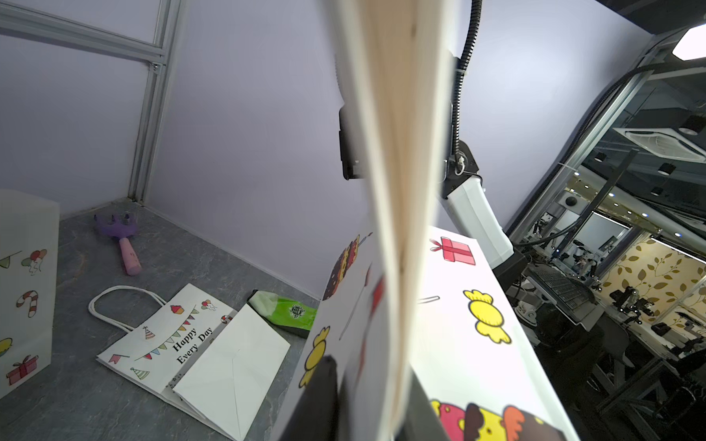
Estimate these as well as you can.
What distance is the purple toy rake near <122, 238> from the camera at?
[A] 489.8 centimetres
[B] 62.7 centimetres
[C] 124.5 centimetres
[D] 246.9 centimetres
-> B
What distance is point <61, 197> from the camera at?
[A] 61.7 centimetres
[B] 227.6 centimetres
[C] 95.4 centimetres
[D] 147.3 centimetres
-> A
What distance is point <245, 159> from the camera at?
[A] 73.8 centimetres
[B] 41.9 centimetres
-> A
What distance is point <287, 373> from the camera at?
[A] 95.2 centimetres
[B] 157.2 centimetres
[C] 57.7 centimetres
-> C
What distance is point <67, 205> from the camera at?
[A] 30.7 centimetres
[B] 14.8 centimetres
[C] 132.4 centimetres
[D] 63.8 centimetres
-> D
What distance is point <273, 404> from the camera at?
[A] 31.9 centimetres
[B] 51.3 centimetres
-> B
